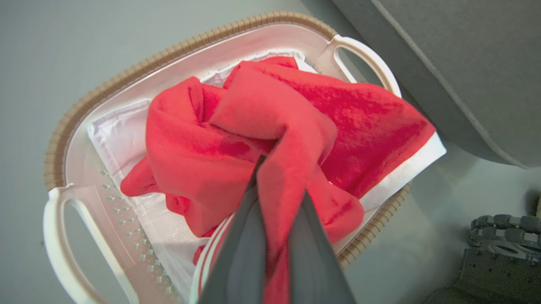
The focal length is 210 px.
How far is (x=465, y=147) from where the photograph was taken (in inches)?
12.61

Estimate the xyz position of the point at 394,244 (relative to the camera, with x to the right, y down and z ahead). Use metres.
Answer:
(0.213, 0.170, 0.346)

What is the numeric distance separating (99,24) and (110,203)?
0.33 metres

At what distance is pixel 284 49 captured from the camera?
0.25 metres

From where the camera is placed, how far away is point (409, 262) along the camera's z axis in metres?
0.34

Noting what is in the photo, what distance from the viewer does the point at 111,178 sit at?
197 millimetres

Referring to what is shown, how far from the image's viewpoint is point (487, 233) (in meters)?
0.29

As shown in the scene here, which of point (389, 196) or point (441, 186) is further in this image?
point (441, 186)

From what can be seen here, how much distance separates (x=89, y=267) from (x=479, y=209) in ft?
2.18

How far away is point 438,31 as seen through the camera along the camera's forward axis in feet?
0.82

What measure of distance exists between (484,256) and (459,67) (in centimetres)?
28.7

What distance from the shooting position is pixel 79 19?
1.067ft

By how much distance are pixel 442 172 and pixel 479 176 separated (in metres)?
0.09

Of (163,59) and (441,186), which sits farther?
(441,186)

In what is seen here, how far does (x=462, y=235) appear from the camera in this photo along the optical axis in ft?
1.20

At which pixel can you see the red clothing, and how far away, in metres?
(363, 114), 0.188 metres

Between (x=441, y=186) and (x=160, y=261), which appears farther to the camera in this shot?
(x=441, y=186)

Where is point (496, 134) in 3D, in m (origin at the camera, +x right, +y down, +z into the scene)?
(0.303, -0.015, 0.262)

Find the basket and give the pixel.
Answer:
(126,74)
